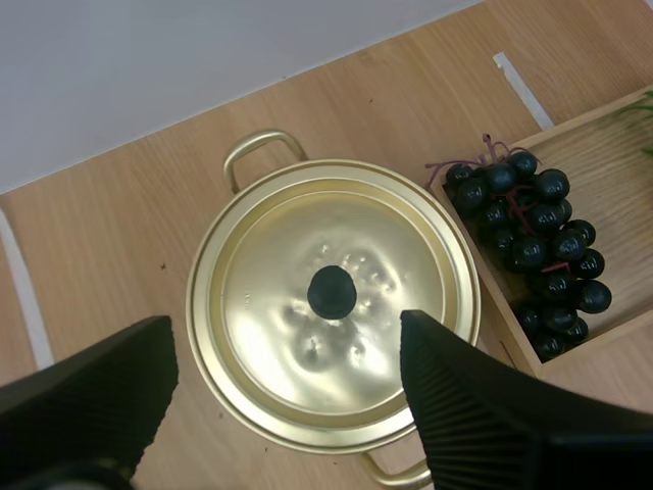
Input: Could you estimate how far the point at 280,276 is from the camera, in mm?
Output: Looks like 238 mm.
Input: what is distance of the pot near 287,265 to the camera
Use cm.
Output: I'd say 23.9 cm.
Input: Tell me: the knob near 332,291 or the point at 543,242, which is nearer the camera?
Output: The knob near 332,291 sits closer.
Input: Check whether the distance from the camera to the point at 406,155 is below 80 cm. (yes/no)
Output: yes
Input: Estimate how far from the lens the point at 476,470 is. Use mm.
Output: About 71 mm.
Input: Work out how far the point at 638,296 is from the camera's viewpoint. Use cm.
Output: I'd estimate 29.7 cm.
